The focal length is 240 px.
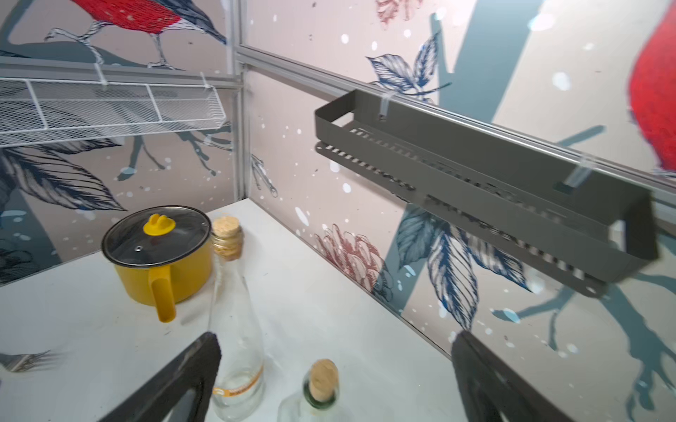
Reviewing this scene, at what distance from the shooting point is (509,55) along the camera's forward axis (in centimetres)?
33.7

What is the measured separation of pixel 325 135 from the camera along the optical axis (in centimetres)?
36.3

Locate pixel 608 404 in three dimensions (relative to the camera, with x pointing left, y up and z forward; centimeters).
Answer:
(-44.2, -29.8, 38.5)

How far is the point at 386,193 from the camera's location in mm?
530

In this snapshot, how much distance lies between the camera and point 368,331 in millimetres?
518

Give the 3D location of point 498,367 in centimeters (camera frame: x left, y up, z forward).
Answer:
(-5.0, -4.6, 7.3)

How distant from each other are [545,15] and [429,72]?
150 millimetres

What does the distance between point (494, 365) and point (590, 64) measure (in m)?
0.405

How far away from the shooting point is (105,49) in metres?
0.465

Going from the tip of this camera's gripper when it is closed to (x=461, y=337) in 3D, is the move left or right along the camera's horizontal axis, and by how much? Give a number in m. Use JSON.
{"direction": "right", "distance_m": 0.047}

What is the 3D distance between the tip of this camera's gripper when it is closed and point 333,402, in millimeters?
126

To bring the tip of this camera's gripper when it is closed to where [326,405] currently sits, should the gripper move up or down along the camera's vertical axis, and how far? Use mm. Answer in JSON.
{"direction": "down", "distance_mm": 90}

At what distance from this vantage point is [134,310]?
460 mm

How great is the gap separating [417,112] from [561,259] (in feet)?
0.838

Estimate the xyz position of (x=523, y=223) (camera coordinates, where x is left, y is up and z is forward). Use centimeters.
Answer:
(-19.1, -1.4, 24.2)

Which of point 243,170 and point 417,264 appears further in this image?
point 243,170

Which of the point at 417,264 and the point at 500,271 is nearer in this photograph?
the point at 500,271

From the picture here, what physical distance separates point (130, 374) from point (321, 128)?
476 millimetres

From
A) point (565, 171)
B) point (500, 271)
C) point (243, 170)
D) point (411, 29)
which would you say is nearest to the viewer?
point (565, 171)

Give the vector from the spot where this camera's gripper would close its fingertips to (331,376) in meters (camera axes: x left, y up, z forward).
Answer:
(0.004, -0.069, 0.085)

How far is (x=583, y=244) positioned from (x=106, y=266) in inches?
31.40

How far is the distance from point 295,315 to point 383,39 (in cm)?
54.1

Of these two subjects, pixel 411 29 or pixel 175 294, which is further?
pixel 175 294

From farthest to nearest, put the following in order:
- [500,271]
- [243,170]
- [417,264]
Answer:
[243,170] > [417,264] > [500,271]

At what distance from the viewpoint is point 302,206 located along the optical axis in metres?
0.706

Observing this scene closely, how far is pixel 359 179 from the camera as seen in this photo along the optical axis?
562mm

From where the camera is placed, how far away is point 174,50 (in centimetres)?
54.5
